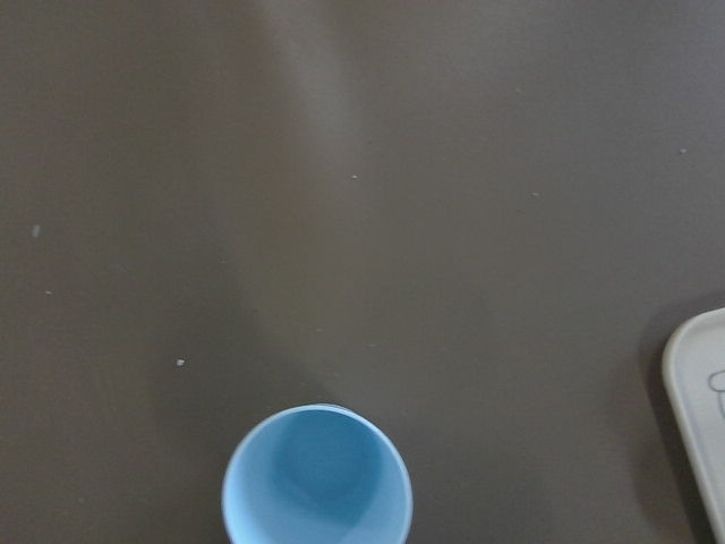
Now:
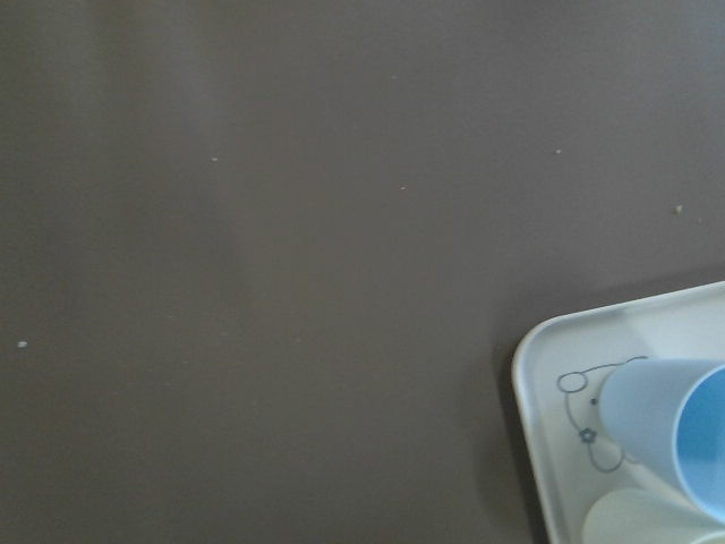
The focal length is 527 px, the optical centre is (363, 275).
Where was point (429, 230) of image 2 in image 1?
[565, 234]
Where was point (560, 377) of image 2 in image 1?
[710, 376]
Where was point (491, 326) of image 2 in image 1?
[634, 327]
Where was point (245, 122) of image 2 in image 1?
[380, 142]
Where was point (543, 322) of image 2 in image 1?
[690, 319]
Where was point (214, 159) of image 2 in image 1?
[354, 177]
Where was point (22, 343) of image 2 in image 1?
[179, 362]
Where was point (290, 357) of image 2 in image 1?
[437, 365]
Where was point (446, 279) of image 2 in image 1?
[586, 281]
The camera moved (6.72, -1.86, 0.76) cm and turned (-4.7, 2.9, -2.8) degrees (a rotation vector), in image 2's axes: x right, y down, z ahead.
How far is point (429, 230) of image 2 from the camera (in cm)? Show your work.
Same point in image 1: (565, 234)
Lens distortion: small
Without the rotation = (565, 234) rotated by (4.7, -2.9, 2.8) degrees = (539, 201)
Disparity in x = 539 - 429 = 110 px
Pixels from centre = 539 - 363 = 176 px
Depth = (focal length × move right - pixels from centre × move ahead) / disparity = (527 × 6.72 - 176 × 0.76) / 110 = (3541.44 - 133.76) / 110 = 3407.68 / 110 = 31.0 cm
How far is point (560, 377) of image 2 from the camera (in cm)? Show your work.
Same point in image 1: (710, 376)
Lens distortion: small
Without the rotation = (710, 376) rotated by (4.7, -2.9, 2.8) degrees = (665, 345)
Disparity in x = 665 - 560 = 105 px
Pixels from centre = 665 - 363 = 302 px
Depth = (focal length × move right - pixels from centre × move ahead) / disparity = (527 × 6.72 - 302 × 0.76) / 105 = (3541.44 - 229.52) / 105 = 3311.92 / 105 = 31.5 cm
